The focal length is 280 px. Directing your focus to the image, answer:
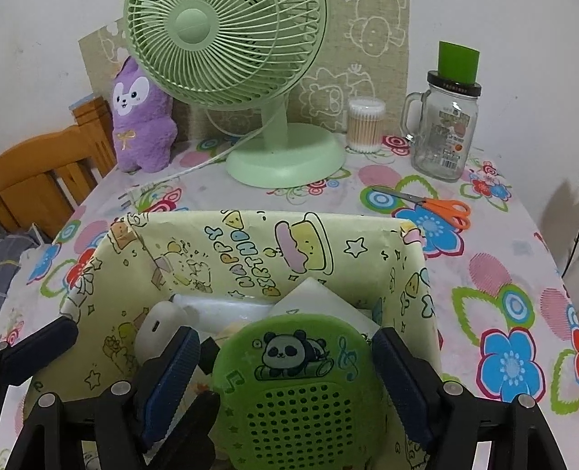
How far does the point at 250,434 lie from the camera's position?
0.331ft

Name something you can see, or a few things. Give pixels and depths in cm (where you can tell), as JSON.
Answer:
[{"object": "green panda speaker", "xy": [297, 397], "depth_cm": 10.6}, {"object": "white oblong case", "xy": [159, 329], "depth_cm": 16.0}, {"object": "yellow cartoon-print box", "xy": [238, 242], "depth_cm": 16.9}, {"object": "glass jar", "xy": [446, 125]}, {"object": "cotton-swab tub", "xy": [365, 125], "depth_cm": 36.8}, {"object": "purple plush", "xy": [143, 116], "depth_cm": 36.7}]

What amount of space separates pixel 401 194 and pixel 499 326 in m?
0.191

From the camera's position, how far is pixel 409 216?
0.950 feet

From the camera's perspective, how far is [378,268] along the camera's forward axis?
16.5 centimetres

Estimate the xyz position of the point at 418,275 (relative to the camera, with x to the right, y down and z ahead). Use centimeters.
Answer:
(6.1, 1.8, 12.1)

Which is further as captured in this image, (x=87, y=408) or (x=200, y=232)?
(x=200, y=232)

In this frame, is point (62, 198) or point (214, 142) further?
point (62, 198)

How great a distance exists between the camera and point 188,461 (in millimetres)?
65

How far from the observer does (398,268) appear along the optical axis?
0.479ft

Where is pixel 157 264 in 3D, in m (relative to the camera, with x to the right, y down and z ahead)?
(-0.102, 0.021, 0.199)

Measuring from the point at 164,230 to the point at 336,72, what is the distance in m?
0.375

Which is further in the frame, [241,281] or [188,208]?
[188,208]

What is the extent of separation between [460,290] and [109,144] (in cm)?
62.3

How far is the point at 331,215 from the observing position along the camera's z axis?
152 millimetres

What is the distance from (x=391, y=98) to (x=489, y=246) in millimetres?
290

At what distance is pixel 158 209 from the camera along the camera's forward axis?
1.117 feet

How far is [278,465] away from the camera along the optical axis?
0.100 meters
